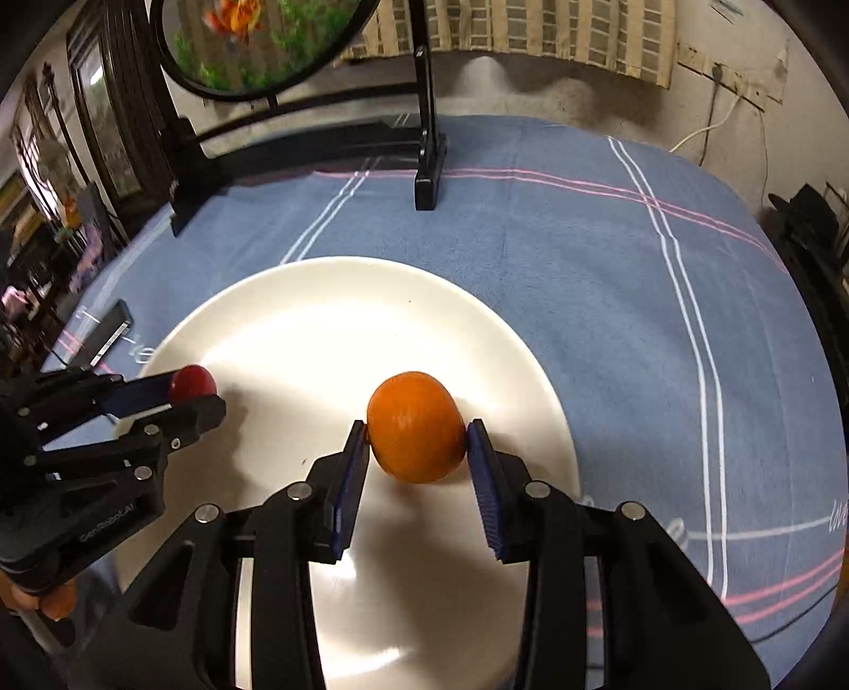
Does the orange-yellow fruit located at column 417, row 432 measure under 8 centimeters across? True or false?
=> true
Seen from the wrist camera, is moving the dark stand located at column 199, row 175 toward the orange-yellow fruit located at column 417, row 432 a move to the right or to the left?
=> right
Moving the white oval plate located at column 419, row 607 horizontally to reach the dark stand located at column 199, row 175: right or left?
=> left
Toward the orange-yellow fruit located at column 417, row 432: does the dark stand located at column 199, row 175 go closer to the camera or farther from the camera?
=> closer
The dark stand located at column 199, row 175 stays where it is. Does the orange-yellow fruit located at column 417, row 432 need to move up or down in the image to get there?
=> up
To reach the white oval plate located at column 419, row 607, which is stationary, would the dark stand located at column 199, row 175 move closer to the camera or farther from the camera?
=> closer
